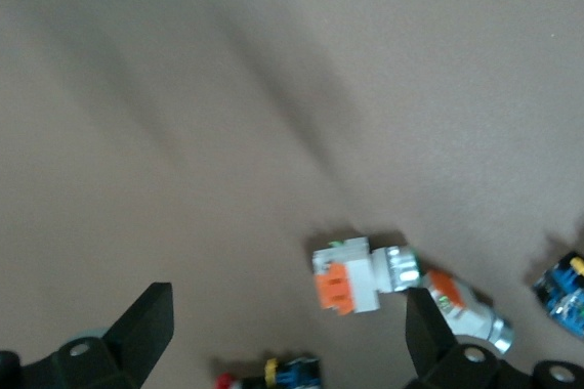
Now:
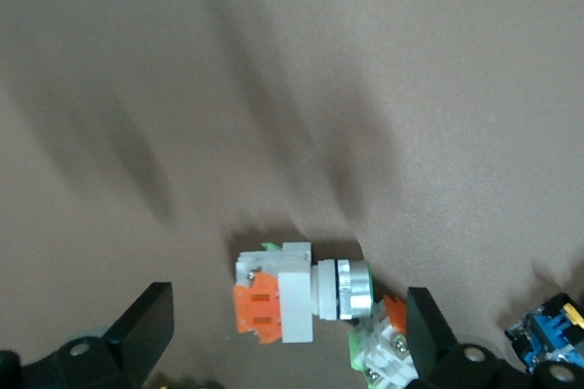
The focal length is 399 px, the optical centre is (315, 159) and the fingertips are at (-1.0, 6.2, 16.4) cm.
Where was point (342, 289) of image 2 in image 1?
[393, 268]
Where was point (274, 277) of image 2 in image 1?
[342, 266]
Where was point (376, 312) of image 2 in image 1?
[423, 282]
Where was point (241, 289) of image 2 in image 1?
[319, 277]
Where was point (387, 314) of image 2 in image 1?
[433, 283]
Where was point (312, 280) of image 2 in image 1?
[371, 264]
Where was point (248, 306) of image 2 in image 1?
[327, 289]
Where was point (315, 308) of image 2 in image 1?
[376, 285]
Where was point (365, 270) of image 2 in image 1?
[409, 253]
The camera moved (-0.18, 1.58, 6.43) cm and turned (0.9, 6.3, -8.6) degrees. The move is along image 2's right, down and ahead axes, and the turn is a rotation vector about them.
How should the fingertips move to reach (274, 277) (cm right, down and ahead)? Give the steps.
In image 1: (342, 266)
Lens distortion: small
With the camera's turn undone = (342, 266) rotated by (-0.9, -6.3, 8.6) degrees = (281, 272)
Disparity in x = 281 - 274 = 7 px, too small to triangulate
Depth ≈ 17.4 cm
Right of the camera = (x - centre x) · depth / focal length = (274 - 315) · 17.4 / 399 = -1.8 cm
Down from the camera = (y - centre y) · depth / focal length = (277 - 159) · 17.4 / 399 = 5.1 cm
From the fingertips = (right, down, depth) - fingertips = (-1.8, 5.1, 17.4) - (-1.0, 6.2, 16.4) = (-0.8, -1.1, 1.0) cm
Would the fingertips close on that exact spot? maybe
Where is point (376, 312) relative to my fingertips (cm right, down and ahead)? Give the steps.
In image 1: (423, 282)
Lens distortion: small
With the camera's turn undone = (423, 282) rotated by (-0.9, -6.3, 8.6) degrees = (358, 298)
Disparity in x = 358 - 376 = -18 px
Pixels from centre = 358 - 315 = 43 px
Depth = (focal length · move right - pixels from centre · move ahead) / disparity = (399 · (-0.18) - 43 · 6.43) / (-18) = (-71.82 - 276.49) / (-18) = -348.31 / (-18) = 19.4 cm
Right of the camera = (x - centre x) · depth / focal length = (376 - 315) · 19.4 / 399 = 3.0 cm
Down from the camera = (y - centre y) · depth / focal length = (312 - 159) · 19.4 / 399 = 7.4 cm
From the fingertips = (right, down, depth) - fingertips = (3.0, 7.4, 19.4) - (-1.0, 6.2, 16.4) = (4.0, 1.2, 3.0) cm
Would the fingertips close on that exact spot? no
